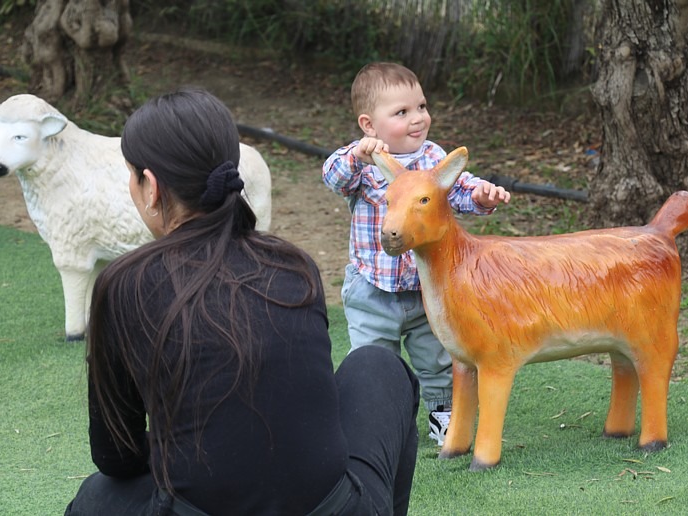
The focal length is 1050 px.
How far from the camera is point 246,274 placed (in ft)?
7.13

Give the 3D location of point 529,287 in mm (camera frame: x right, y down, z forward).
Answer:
(584, 93, 3297)

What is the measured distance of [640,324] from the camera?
3380 mm

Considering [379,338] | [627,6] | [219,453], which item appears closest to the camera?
[219,453]

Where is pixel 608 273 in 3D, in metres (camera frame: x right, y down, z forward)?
(0.84, 0.05, 3.34)

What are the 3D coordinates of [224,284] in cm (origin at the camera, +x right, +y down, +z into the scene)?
(-25, 5, 215)

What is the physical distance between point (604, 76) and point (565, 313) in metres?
2.59

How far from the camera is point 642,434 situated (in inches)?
139

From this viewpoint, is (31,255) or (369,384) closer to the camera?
(369,384)

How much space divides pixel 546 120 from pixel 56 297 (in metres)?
4.89

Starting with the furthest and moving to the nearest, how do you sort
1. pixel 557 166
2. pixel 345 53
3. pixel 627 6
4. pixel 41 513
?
1. pixel 345 53
2. pixel 557 166
3. pixel 627 6
4. pixel 41 513

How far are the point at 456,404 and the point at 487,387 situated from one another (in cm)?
23

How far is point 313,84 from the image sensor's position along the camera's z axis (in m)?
10.7

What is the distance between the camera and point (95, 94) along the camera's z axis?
885 cm

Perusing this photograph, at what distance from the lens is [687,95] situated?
5.53 metres

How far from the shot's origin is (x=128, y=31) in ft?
28.7

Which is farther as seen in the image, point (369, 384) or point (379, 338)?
point (379, 338)

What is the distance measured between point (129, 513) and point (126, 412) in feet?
0.72

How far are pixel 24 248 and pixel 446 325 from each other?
13.5ft

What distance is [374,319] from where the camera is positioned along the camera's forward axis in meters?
3.81

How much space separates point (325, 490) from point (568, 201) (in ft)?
17.9

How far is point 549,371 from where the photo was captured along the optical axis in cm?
460

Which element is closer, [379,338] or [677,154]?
[379,338]
